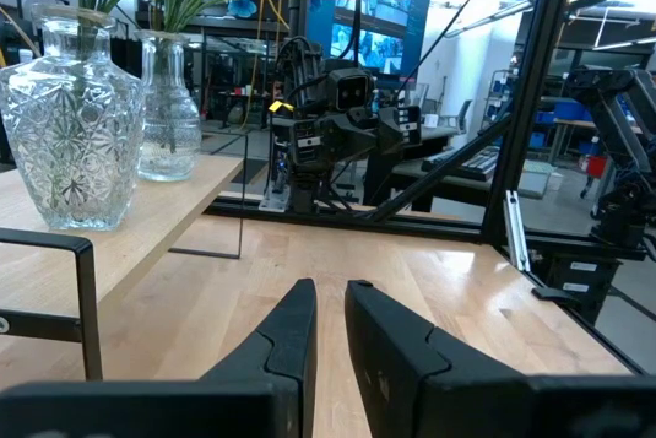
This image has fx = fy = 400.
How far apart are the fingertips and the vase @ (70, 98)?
18.5 centimeters
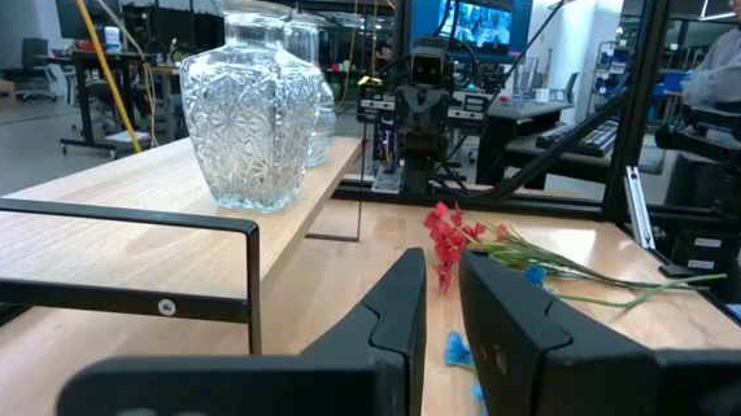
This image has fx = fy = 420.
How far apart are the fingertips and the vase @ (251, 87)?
18.8 centimeters
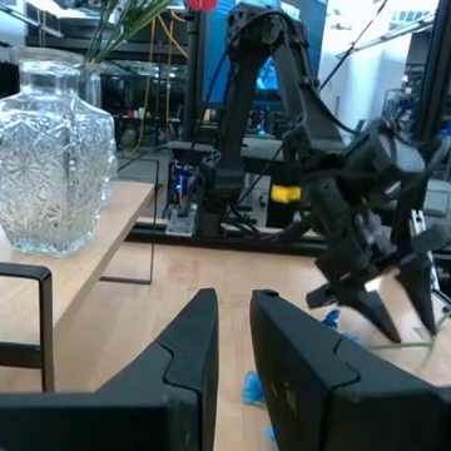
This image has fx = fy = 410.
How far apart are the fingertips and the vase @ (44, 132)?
18.7 centimeters
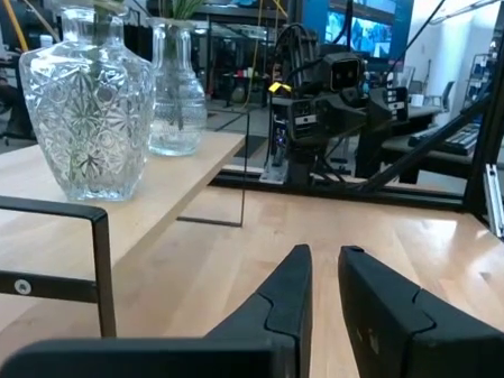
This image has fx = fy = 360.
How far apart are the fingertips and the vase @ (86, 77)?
18.5 centimeters
